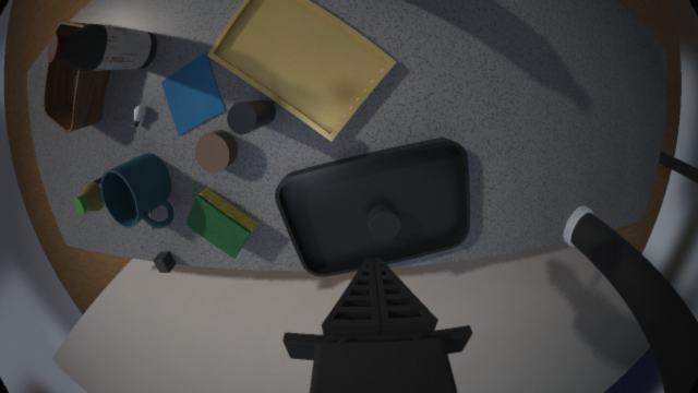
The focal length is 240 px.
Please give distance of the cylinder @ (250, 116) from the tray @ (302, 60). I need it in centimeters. 9.8 cm
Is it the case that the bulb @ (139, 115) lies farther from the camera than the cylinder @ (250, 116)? Yes
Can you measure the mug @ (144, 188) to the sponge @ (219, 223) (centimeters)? 12.1 cm
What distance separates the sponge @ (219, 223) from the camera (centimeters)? 30.2 cm
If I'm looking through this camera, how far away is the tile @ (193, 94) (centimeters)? 25.8 cm
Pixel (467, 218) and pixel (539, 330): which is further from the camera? Pixel (539, 330)
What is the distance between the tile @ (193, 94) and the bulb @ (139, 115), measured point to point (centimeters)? 10.1 cm
